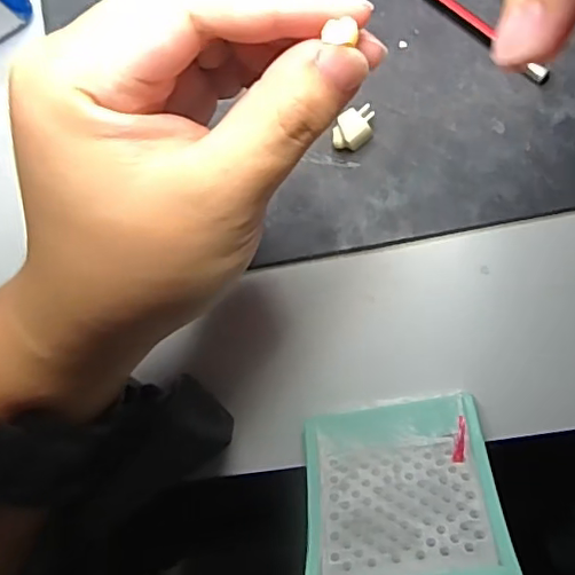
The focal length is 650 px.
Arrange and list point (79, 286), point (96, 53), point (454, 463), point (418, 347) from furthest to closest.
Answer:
point (418, 347) → point (454, 463) → point (79, 286) → point (96, 53)

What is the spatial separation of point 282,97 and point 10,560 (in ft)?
0.677

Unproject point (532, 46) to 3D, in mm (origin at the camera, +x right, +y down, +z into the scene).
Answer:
(56, -56, 143)

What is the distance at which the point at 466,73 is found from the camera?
0.960ft

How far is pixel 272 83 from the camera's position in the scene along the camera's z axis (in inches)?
6.67

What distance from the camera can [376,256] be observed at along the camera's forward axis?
0.293 metres

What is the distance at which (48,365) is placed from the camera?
0.202m

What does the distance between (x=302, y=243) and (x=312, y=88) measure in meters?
0.133

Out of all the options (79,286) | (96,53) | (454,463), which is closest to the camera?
(96,53)

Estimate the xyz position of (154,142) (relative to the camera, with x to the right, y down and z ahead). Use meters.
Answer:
(-0.034, -0.038, 0.174)

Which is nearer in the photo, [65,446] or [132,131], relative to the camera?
[132,131]

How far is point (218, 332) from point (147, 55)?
15.4 centimetres

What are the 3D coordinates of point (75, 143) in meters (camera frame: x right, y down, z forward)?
(-0.052, -0.036, 0.168)

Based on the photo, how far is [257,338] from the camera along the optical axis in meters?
0.295

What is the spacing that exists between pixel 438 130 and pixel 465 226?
0.154 ft

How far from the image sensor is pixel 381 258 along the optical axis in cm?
29.3

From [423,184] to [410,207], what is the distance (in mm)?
12

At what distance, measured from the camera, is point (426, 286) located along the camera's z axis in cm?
28.9

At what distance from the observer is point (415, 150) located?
0.961 ft

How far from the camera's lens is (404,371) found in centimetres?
29.0

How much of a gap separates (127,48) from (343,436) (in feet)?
0.603

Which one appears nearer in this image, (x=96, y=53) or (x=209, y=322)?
(x=96, y=53)

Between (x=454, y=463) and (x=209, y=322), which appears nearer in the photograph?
(x=454, y=463)
